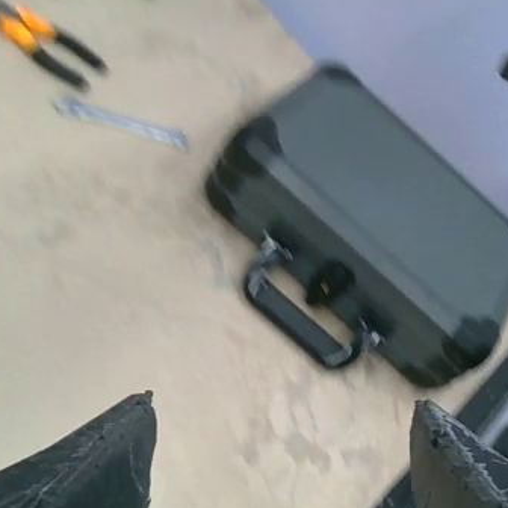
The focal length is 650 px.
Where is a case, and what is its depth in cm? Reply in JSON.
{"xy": [363, 218], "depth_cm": 61.0}
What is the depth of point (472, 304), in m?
0.630
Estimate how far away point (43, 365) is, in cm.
49.0
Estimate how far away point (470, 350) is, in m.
0.608
